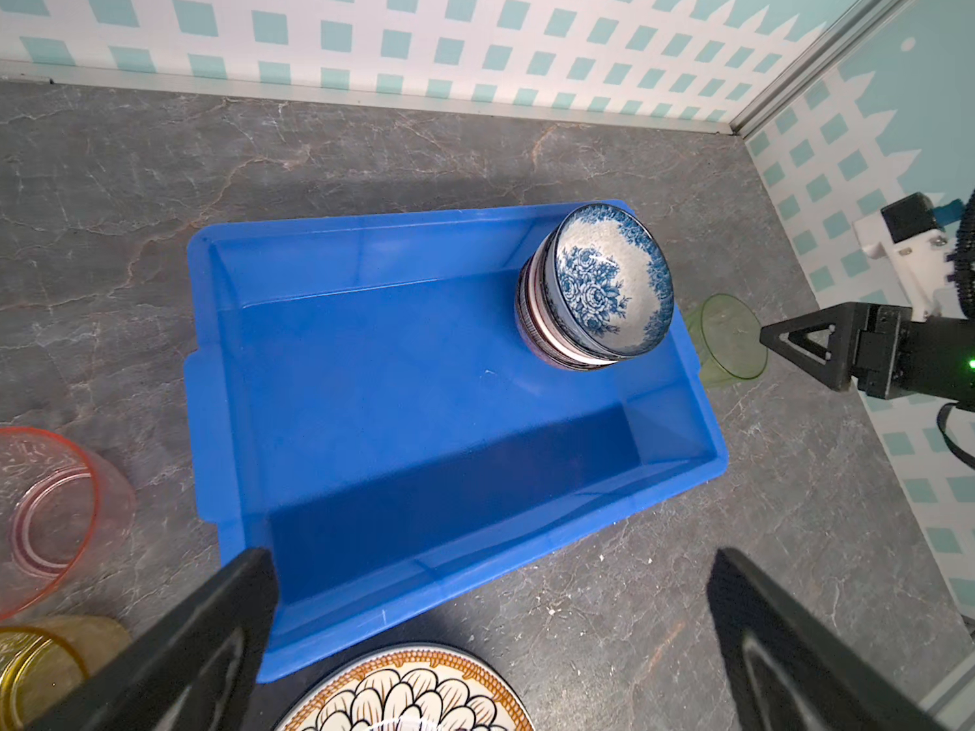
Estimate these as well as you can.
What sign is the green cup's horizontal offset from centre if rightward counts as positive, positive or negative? positive
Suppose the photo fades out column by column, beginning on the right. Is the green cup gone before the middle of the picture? yes
